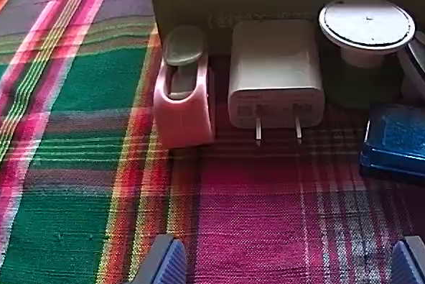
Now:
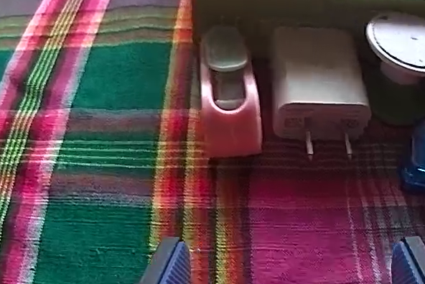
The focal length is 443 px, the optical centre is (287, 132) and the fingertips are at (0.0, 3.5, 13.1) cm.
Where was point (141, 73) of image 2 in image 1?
[117, 76]
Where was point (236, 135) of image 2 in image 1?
[184, 124]
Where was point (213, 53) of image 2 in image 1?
[171, 50]
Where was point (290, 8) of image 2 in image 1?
[249, 2]
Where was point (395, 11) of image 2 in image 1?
out of view
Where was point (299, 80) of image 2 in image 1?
[252, 69]
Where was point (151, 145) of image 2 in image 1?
[117, 141]
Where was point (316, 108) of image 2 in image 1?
[266, 94]
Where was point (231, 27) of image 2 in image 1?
[193, 26]
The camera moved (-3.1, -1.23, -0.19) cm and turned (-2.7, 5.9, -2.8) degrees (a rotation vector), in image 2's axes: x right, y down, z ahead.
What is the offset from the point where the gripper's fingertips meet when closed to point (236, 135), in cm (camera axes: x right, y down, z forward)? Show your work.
In image 1: (184, 124)
Lens distortion: small
Corrected for the turn = (184, 124) rotated by (2.7, -5.9, 2.8) degrees = (135, 96)
Disparity in x = 135 − 236 = -101 px
Pixels from centre = 135 − 287 = -152 px
Depth = (focal length × move right − pixels from centre × move ahead) ÷ disparity = (443 × (-3.1) − (-152) × (-0.19)) ÷ (-101) = (-1373.3 − 28.88) ÷ (-101) = -1402.18 ÷ (-101) = 13.9 cm
Right of the camera = (x − centre x) × depth ÷ focal length = (236 − 287) × 13.9 ÷ 443 = -1.6 cm
Down from the camera = (y − centre y) × depth ÷ focal length = (135 − 132) × 13.9 ÷ 443 = 0.1 cm
From the fingertips = (right, down, depth) − fingertips = (-1.6, 0.1, 13.9) − (0.0, 3.5, 13.1) = (-1.6, -3.4, 0.8) cm
If I closed now, would that point be between the fingertips? no
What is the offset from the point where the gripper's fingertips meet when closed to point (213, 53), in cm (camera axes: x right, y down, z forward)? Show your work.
In image 1: (171, 50)
Lens distortion: small
Corrected for the turn = (171, 50) rotated by (2.7, -5.9, 2.8) degrees = (124, 18)
Disparity in x = 124 − 213 = -89 px
Pixels from centre = 124 − 287 = -163 px
Depth = (focal length × move right − pixels from centre × move ahead) ÷ disparity = (443 × (-3.1) − (-163) × (-0.19)) ÷ (-89) = (-1373.3 − 30.97) ÷ (-89) = -1404.27 ÷ (-89) = 15.8 cm
Right of the camera = (x − centre x) × depth ÷ focal length = (213 − 287) × 15.8 ÷ 443 = -2.6 cm
Down from the camera = (y − centre y) × depth ÷ focal length = (53 − 132) × 15.8 ÷ 443 = -2.8 cm
From the fingertips = (right, down, depth) − fingertips = (-2.6, -2.8, 15.8) − (0.0, 3.5, 13.1) = (-2.6, -6.3, 2.7) cm
If I closed now, would that point be between the fingertips? no
